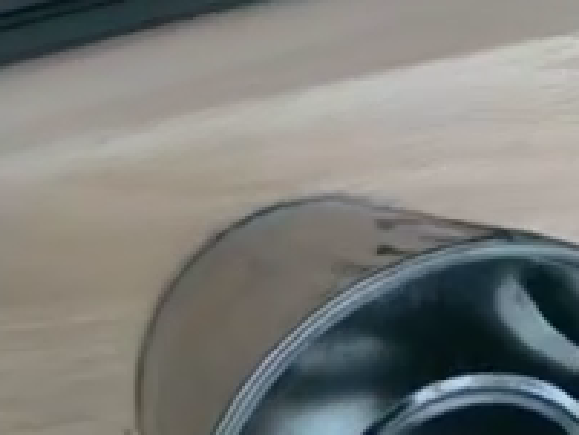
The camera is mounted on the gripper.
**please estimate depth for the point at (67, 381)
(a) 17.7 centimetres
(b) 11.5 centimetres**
a

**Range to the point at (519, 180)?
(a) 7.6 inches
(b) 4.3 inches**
a

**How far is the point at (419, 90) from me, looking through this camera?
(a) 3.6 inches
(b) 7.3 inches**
b

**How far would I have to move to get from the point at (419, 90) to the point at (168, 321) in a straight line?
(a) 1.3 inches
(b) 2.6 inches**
b

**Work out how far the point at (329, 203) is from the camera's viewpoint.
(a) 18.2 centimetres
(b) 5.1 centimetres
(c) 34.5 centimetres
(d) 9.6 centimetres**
a

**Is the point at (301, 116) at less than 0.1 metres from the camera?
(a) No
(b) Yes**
a

